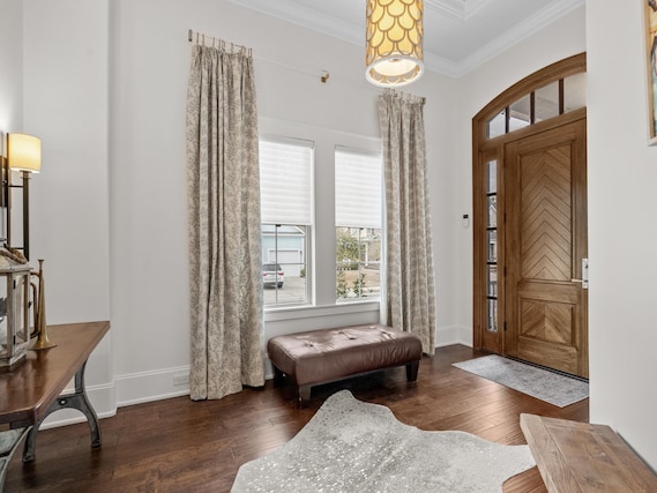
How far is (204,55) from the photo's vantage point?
300cm

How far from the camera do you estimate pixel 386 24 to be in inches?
75.8

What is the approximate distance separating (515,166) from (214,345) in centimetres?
353

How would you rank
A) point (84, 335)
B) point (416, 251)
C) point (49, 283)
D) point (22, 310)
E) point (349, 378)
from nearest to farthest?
point (22, 310) < point (84, 335) < point (49, 283) < point (349, 378) < point (416, 251)

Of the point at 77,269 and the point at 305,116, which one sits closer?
the point at 77,269

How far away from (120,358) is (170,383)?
17.2 inches

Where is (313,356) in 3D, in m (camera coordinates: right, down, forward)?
(-0.11, 0.87, 2.76)

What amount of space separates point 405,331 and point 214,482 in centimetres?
221

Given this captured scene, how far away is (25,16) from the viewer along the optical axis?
248cm

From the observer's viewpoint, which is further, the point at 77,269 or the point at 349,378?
the point at 349,378

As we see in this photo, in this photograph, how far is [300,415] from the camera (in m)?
2.59

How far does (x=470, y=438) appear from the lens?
219 cm

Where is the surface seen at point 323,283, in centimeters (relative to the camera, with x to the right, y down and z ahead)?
(-4, 38, 361)

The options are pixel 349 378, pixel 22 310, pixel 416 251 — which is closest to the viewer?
pixel 22 310

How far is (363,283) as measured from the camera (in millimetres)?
3939

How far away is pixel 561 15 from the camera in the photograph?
326 cm

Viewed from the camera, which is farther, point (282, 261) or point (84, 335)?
point (282, 261)

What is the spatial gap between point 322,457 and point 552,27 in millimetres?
4272

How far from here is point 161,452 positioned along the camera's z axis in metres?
2.15

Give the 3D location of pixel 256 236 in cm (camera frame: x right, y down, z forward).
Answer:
(-63, -9, 313)

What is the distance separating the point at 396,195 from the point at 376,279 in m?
0.98

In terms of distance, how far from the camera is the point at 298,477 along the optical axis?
1.85m

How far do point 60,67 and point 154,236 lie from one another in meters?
1.33
